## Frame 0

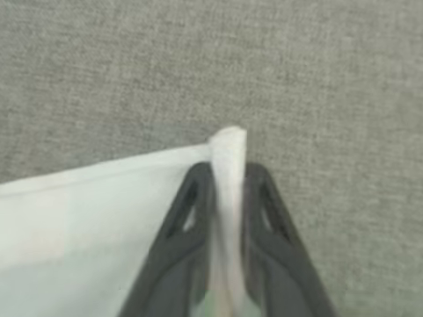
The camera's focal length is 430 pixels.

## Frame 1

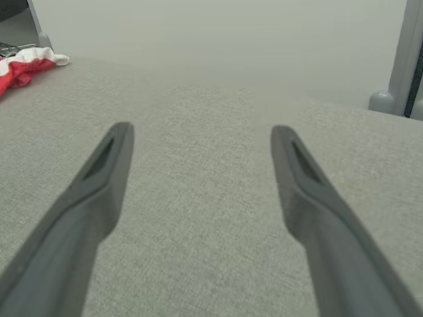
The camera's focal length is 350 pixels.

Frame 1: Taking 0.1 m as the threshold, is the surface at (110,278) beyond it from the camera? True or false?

true

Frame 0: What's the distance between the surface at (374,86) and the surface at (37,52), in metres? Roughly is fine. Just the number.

0.09

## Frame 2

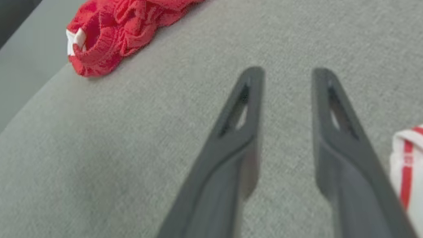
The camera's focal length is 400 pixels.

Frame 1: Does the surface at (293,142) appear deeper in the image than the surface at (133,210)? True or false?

false

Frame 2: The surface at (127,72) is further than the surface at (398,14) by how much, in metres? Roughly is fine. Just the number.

0.15

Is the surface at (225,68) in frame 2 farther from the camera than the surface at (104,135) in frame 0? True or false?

true

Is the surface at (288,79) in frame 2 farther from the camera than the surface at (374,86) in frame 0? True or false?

true

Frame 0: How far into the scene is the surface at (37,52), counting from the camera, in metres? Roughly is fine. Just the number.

0.11

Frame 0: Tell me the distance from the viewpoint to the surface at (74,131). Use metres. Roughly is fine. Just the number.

0.10

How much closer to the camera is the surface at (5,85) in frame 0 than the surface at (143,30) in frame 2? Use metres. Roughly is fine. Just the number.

0.28

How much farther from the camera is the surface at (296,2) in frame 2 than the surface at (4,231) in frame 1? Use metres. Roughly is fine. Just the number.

0.05

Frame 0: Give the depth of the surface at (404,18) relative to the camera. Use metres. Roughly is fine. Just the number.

0.11

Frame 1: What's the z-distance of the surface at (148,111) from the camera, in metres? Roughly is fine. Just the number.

0.38

